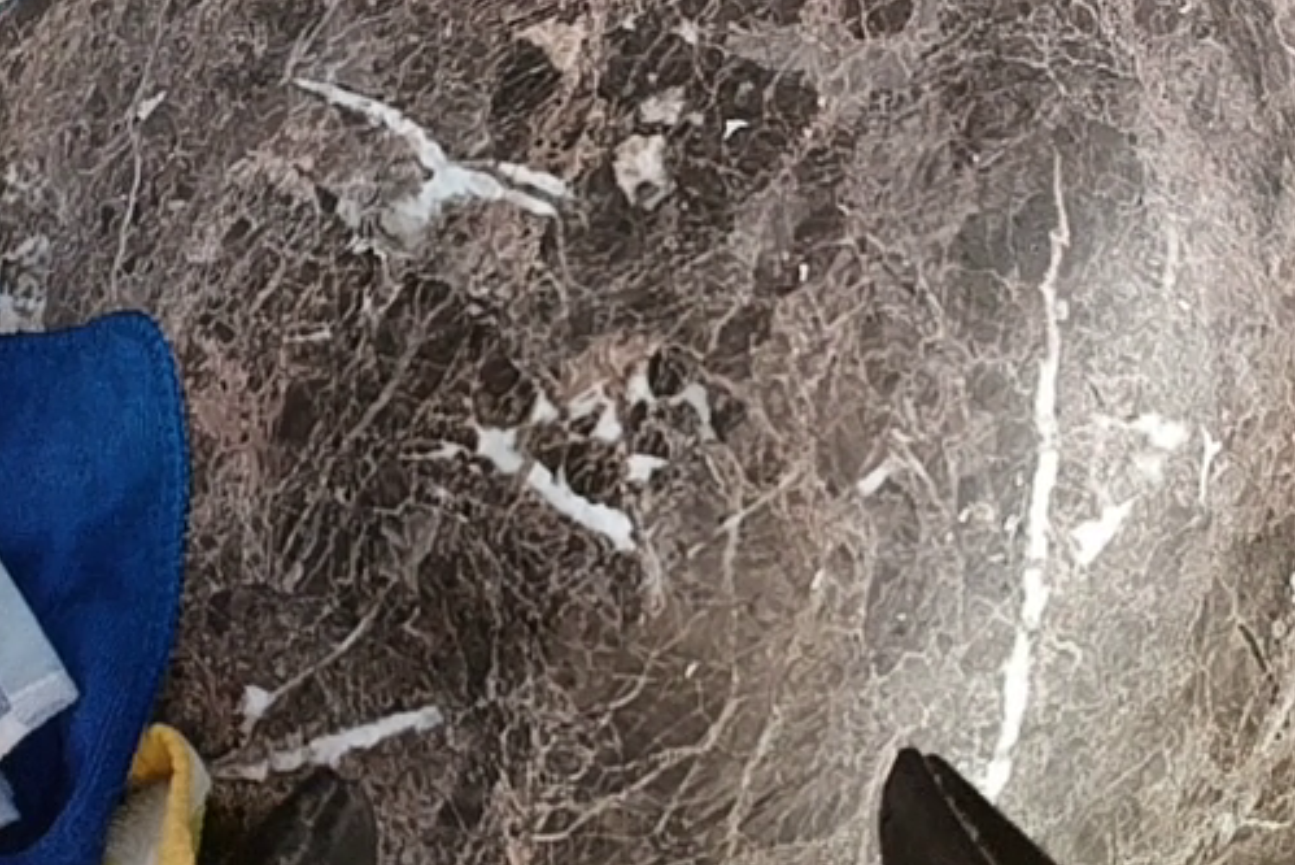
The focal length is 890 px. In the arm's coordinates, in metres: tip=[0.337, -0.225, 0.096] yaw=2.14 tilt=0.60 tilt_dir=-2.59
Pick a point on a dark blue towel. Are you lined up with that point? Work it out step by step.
Dark blue towel: pixel (55, 427)
Where the gripper would land, going straight down: (623, 678)
Error right in the image ≈ -0.128 m
Error up in the image ≈ 0.051 m
Image right, in the arm's axes = (cos(yaw), sin(yaw)) = (cos(2.14), sin(2.14)) = (-0.539, 0.842)
Image up, in the arm's axes = (-sin(yaw), cos(yaw)) = (-0.842, -0.539)
Move = error right × image right + error up × image up = -0.128 × (-0.539, 0.842) + 0.051 × (-0.842, -0.539) = (0.026, -0.135) m
Goal = tip + move = (0.337, -0.225) + (0.026, -0.135) = (0.363, -0.360) m
Distance to move = √(0.026² + (-0.135)²) = 0.137 m
Lined up (within 0.02 m)? 0.137 ≥ 0.02, so no
